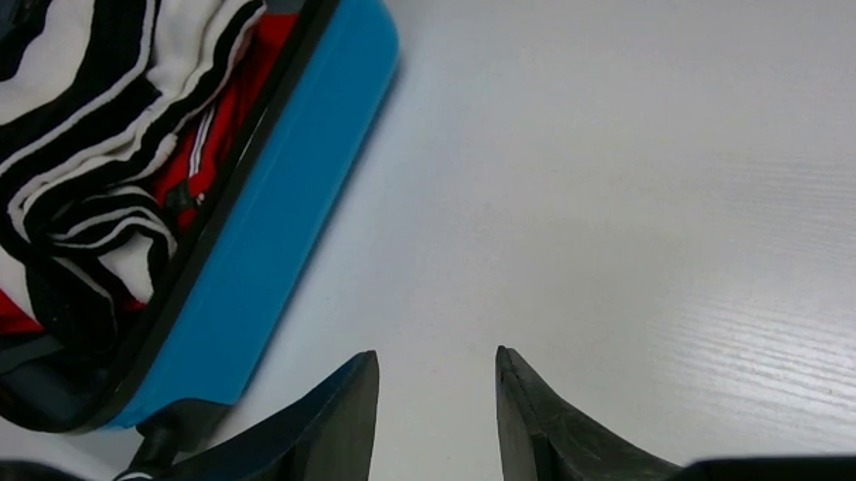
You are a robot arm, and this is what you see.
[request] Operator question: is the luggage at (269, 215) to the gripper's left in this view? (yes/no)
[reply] Yes
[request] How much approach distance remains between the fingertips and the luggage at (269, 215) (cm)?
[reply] 19.8 centimeters
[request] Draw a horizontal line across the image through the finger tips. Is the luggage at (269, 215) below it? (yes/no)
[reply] No
